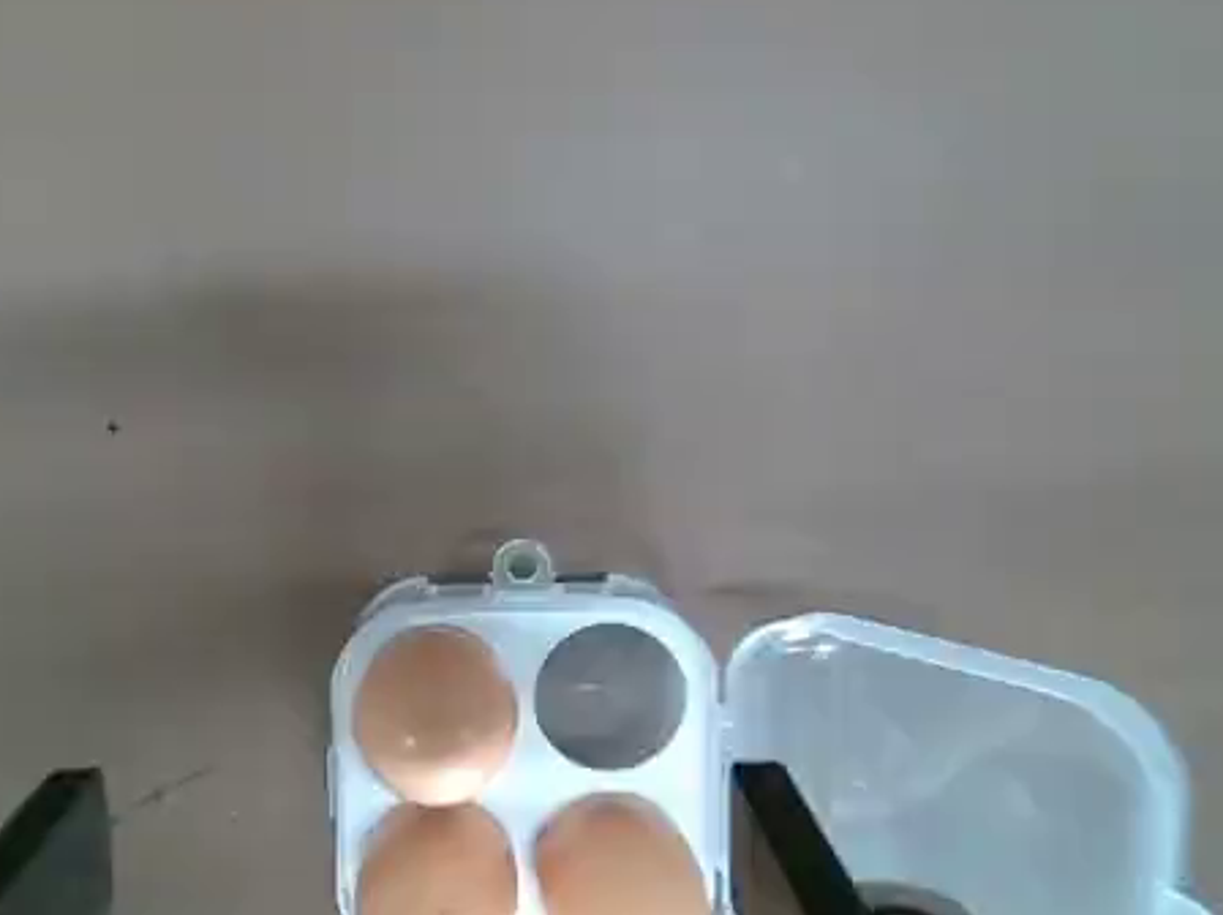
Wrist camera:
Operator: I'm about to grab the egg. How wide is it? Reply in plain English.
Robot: My estimate is 4.1cm.
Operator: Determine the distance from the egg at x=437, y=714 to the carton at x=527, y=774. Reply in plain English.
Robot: I'd say 4.2cm.
